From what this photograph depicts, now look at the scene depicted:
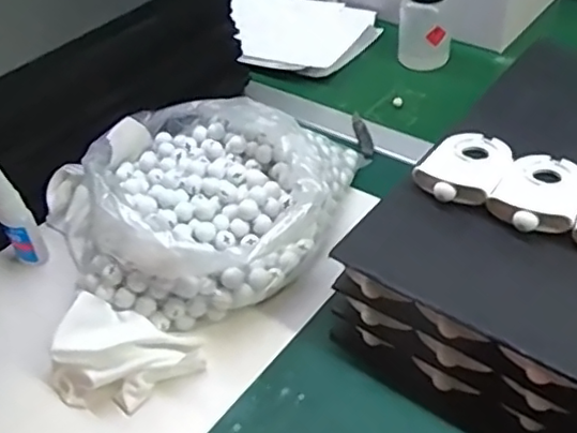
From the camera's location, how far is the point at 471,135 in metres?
0.525

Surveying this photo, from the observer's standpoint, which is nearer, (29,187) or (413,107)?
(29,187)

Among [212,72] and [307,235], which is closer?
[307,235]

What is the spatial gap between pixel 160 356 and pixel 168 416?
7.13 inches

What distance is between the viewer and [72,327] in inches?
18.41

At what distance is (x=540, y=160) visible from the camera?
1.626ft

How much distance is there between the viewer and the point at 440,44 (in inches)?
30.89

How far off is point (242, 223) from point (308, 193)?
0.213 ft

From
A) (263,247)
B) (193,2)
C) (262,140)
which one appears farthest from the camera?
(193,2)

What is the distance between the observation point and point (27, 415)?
1.889 ft

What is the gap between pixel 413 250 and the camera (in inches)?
18.01

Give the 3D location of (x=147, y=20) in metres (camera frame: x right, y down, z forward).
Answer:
(-0.137, -0.189, 0.627)

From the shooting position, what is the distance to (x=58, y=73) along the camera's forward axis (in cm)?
56.7

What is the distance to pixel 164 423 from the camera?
621mm

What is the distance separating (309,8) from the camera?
0.858 m

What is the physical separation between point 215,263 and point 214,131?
178mm

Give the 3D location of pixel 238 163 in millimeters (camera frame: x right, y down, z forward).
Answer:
(-46, -48, 587)

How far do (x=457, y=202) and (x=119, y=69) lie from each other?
0.352 m

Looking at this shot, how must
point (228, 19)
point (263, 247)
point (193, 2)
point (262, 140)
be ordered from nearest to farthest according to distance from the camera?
point (263, 247), point (262, 140), point (193, 2), point (228, 19)

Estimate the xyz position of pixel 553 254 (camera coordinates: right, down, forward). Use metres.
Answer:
(0.182, 0.026, 0.440)

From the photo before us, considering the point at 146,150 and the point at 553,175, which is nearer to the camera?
the point at 553,175

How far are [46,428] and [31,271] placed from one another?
0.462 ft

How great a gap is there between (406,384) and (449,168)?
163 mm
